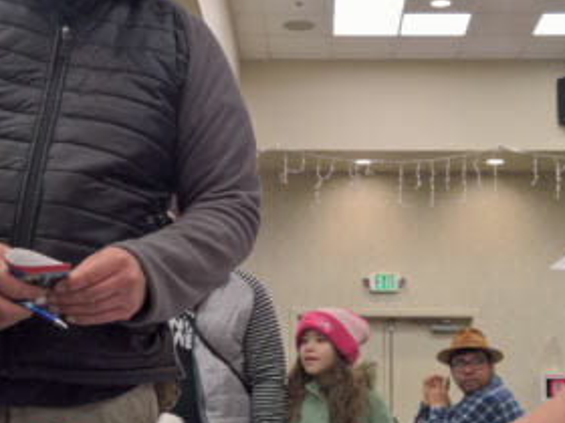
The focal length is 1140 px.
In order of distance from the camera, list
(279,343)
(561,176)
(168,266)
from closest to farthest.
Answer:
(168,266), (279,343), (561,176)

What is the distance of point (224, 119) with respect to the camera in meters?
1.74

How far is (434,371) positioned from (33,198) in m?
9.65

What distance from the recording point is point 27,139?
1583 mm

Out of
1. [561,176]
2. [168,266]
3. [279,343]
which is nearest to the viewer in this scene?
[168,266]

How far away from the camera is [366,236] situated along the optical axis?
11.2 metres

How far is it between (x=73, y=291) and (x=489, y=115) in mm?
9409

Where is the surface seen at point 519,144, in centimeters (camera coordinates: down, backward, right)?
(-63, -1058, 220)

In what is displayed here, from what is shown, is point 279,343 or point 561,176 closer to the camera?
point 279,343

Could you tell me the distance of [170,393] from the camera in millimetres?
2483

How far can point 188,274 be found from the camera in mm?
1579

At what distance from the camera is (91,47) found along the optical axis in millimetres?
1663

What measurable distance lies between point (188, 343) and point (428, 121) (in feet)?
23.1

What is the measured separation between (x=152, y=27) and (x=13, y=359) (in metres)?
0.55

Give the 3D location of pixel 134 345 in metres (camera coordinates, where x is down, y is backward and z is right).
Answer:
(0.19, -1.59, -0.21)

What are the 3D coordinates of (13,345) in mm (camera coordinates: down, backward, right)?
(179, -1515, -361)

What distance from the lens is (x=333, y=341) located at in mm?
4938

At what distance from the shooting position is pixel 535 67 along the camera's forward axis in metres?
10.6

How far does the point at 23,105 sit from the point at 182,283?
34 cm

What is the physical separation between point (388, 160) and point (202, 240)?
9393mm

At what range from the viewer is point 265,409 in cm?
413

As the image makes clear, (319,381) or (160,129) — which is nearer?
(160,129)

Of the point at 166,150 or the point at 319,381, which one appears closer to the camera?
the point at 166,150
